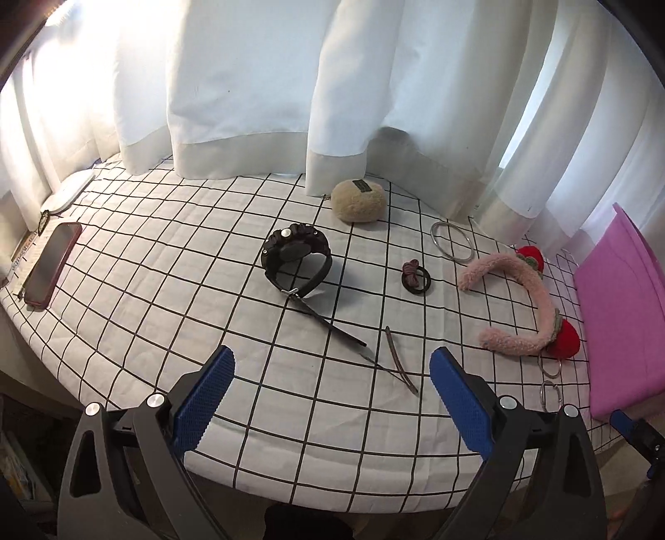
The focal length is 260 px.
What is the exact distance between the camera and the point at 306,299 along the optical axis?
0.804ft

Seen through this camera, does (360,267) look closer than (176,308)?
No

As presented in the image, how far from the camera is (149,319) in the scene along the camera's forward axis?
0.673 ft

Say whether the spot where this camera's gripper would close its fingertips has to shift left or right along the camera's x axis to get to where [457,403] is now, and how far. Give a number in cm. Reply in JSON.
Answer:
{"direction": "right", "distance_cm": 4.9}

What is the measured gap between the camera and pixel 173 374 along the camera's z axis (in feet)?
0.593

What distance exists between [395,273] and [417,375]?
11.5 centimetres

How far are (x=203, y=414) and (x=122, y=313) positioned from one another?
216mm

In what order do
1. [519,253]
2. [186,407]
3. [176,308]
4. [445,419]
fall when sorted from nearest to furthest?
[186,407], [445,419], [176,308], [519,253]

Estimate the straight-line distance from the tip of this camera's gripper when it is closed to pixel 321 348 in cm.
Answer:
9.3

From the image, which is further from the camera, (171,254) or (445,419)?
(171,254)

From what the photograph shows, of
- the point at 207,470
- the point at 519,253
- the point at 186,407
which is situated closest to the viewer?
the point at 186,407

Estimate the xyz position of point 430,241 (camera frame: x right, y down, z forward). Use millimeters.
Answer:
(129, -49, 318)

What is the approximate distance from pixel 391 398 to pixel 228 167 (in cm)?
36.5

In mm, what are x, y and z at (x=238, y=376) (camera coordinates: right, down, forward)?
(-79, 83, 193)

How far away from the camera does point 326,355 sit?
8.48 inches

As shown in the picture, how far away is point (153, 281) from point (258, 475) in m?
0.220

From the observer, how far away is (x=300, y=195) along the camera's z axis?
1.103ft

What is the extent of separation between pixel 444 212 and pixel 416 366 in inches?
9.40

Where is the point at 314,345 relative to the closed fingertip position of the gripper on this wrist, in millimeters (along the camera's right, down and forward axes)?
(-15, 24, 89)

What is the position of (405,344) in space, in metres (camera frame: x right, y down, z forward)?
(0.069, 0.063, 0.230)

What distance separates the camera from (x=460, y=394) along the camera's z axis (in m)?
0.080

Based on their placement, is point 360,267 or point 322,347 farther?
point 360,267

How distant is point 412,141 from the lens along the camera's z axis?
0.334 metres

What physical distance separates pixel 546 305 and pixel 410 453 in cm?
26.3

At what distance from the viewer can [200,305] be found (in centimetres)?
22.5

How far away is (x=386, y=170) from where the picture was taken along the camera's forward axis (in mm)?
384

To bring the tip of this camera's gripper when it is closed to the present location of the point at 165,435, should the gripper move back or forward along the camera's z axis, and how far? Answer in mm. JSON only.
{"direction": "back", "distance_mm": 78}
